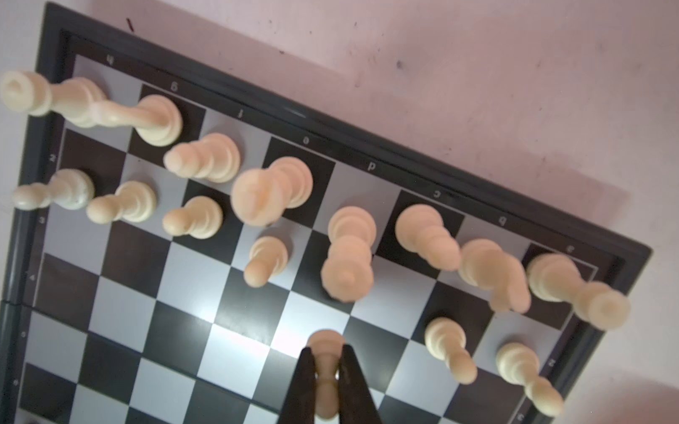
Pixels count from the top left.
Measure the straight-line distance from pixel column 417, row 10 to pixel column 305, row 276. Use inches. Looks like 4.5 inches.
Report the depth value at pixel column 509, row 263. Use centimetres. 9.4 centimetres, roughly.
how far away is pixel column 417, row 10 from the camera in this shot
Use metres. 0.118 metres.
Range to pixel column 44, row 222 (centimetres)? It's about 11.9 centimetres away.
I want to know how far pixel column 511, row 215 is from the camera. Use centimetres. Approximately 11.5 centimetres.
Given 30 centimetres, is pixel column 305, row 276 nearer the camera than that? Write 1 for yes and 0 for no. 1
